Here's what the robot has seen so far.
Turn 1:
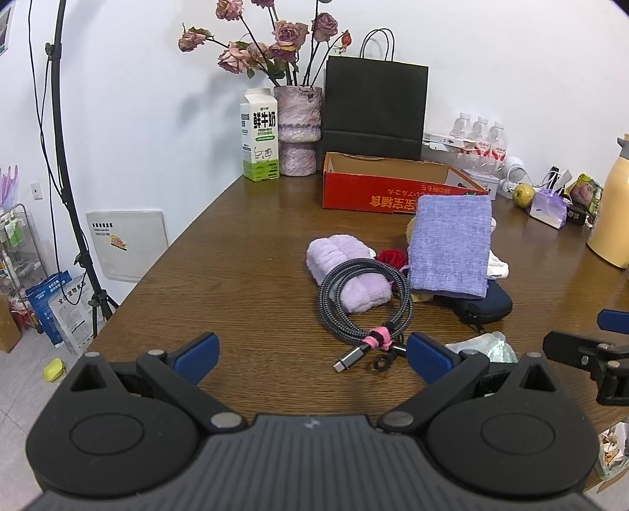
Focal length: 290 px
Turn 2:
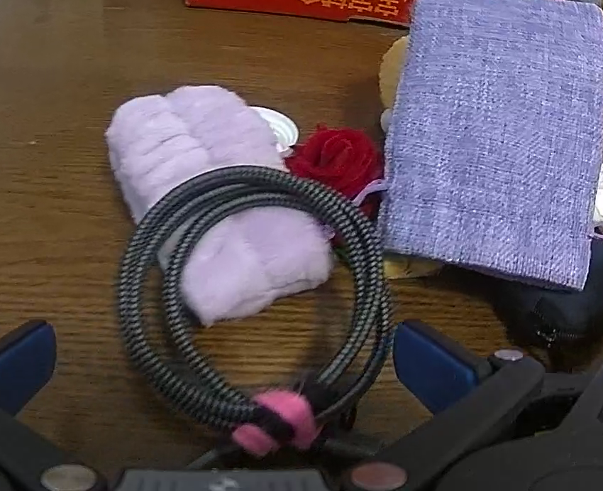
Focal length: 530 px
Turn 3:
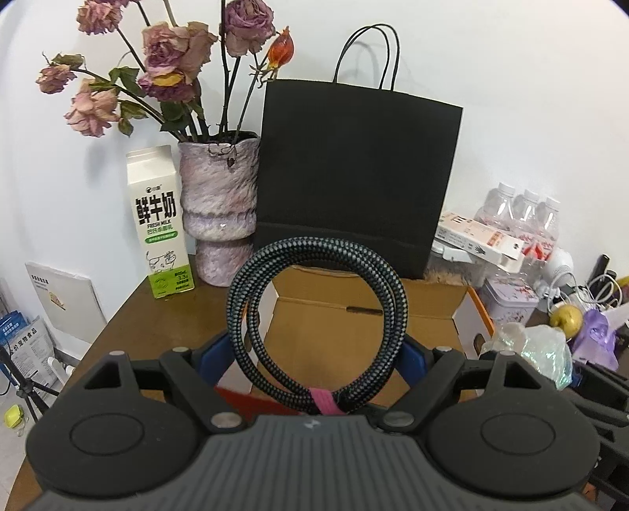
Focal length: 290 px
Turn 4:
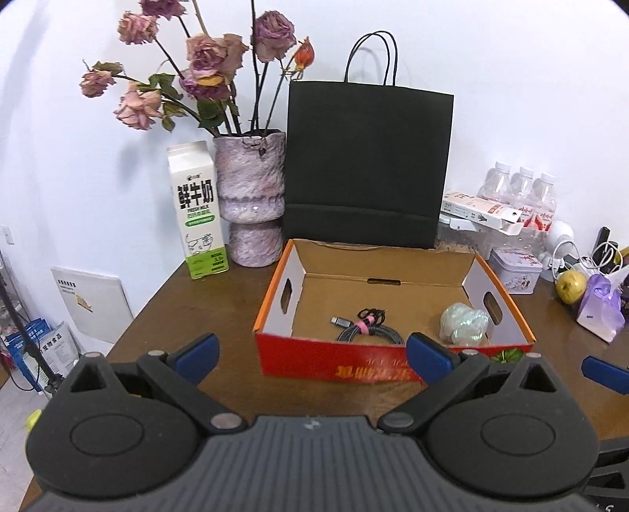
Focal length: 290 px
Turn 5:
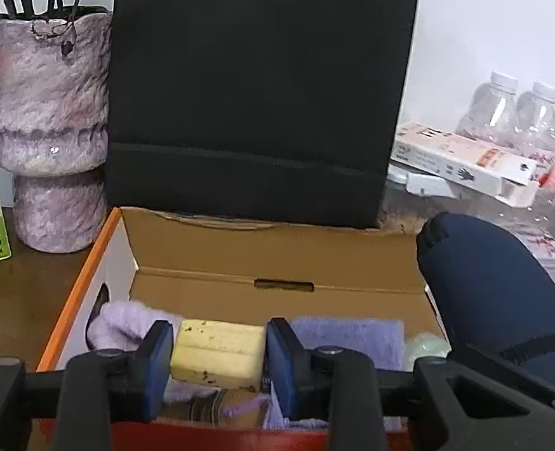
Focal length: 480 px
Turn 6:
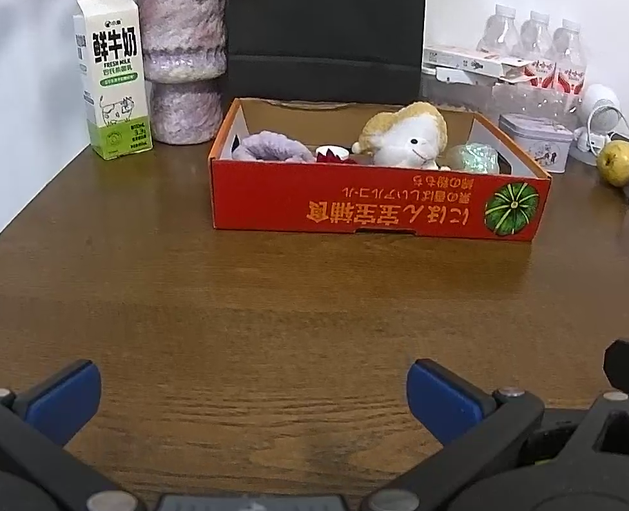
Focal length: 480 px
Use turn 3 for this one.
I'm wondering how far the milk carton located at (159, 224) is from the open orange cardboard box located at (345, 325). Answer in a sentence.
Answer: The actual distance between the open orange cardboard box located at (345, 325) and the milk carton located at (159, 224) is close to 30.8 cm.
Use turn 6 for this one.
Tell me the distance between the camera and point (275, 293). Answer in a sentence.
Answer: From the lens, point (275, 293) is about 36.1 cm away.
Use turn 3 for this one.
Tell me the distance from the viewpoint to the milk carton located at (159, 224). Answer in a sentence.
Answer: The depth of the milk carton located at (159, 224) is 37.4 cm.
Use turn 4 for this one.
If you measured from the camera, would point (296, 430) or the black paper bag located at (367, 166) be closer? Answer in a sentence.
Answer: Between point (296, 430) and the black paper bag located at (367, 166), the lens is nearest to point (296, 430).
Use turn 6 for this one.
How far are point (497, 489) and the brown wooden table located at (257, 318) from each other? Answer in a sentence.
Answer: From point (497, 489) to the brown wooden table located at (257, 318) it is 28.2 cm.
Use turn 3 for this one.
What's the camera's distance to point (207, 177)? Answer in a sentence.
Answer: The distance from the camera to point (207, 177) is 36.0 cm.
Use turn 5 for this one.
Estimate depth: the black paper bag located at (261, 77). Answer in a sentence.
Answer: The range from the camera to the black paper bag located at (261, 77) is 37.4 cm.
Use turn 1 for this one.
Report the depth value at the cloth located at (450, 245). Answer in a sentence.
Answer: The photo places the cloth located at (450, 245) at a depth of 29.5 cm.
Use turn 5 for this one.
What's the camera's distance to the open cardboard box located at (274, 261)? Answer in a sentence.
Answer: Seen from the camera, the open cardboard box located at (274, 261) lies at a depth of 44.2 cm.
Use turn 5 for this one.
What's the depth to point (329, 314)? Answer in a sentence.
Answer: The distance between the lens and point (329, 314) is 42.8 cm.
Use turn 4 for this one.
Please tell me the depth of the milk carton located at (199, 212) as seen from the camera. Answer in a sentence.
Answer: The z-distance from the camera to the milk carton located at (199, 212) is 44.5 cm.
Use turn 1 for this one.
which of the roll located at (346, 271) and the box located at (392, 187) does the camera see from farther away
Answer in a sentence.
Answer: Between the roll located at (346, 271) and the box located at (392, 187), the one lying at greater depth is the box.
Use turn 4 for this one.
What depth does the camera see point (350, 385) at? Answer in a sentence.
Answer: The depth of point (350, 385) is 30.8 cm.
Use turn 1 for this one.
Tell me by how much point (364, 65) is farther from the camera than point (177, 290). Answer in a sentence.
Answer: The difference in camera distance, point (364, 65) minus point (177, 290), is 26.8 cm.
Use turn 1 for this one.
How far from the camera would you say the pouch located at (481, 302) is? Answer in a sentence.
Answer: Along the camera's viewing axis, the pouch located at (481, 302) is 26.6 cm out.
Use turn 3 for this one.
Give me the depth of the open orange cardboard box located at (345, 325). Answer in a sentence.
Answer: The photo places the open orange cardboard box located at (345, 325) at a depth of 41.8 cm.
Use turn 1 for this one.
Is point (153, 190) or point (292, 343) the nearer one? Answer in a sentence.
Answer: Depth-wise, of point (153, 190) and point (292, 343), the nearer is point (292, 343).
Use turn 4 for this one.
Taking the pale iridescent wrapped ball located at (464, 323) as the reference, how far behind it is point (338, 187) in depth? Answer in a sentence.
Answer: The difference in camera distance, point (338, 187) minus the pale iridescent wrapped ball located at (464, 323), is 11.7 cm.
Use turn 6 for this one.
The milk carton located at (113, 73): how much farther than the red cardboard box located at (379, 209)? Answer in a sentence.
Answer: Behind the red cardboard box located at (379, 209), at a greater camera distance, sits the milk carton located at (113, 73), by 10.2 cm.
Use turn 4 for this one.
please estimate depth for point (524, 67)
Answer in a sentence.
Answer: The estimated depth of point (524, 67) from the camera is 36.5 cm.
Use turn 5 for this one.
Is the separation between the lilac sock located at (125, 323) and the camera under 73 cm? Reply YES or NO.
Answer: YES.
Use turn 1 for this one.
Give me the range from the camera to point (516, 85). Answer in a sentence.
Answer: Point (516, 85) has a depth from the camera of 61.3 cm.
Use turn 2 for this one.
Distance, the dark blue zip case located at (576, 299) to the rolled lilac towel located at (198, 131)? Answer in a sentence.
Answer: Going straight from the dark blue zip case located at (576, 299) to the rolled lilac towel located at (198, 131) covers 16.2 cm.
